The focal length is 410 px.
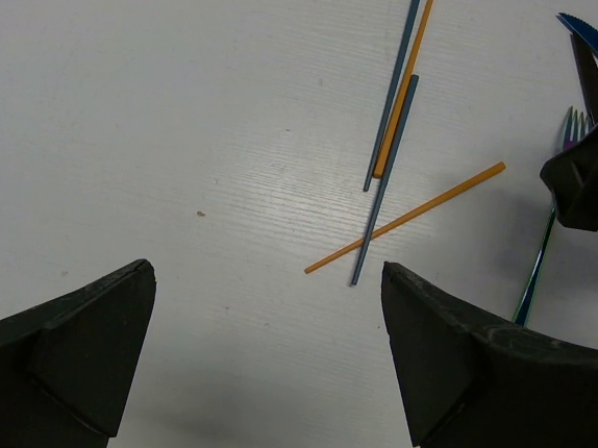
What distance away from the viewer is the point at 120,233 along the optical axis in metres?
0.330

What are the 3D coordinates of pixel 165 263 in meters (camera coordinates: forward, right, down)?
(0.328, -0.109, 0.032)

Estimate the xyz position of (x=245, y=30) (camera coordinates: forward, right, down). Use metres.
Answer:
(0.359, -0.048, -0.171)

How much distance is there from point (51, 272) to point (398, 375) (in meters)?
0.305

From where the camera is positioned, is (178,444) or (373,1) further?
(373,1)

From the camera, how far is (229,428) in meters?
0.312

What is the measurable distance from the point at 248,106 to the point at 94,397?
0.288 metres

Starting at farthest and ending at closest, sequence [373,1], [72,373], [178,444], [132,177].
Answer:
[373,1] → [132,177] → [178,444] → [72,373]

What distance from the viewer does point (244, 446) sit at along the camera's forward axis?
31.1 cm

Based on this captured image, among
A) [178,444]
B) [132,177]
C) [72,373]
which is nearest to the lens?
[72,373]

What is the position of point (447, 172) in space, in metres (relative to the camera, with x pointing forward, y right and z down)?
(0.347, 0.124, -0.043)

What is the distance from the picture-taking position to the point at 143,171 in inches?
13.30

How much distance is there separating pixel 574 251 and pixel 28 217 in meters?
0.453

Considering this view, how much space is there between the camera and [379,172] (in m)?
0.340

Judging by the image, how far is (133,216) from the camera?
0.332 meters

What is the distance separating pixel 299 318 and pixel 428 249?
119 millimetres

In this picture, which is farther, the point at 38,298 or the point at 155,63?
the point at 155,63

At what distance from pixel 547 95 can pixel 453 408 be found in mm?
361

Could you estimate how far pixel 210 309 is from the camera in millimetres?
324

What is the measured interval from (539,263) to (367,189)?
0.498 feet

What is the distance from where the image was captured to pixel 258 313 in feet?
1.067

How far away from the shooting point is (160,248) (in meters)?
0.330

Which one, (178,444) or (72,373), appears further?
(178,444)
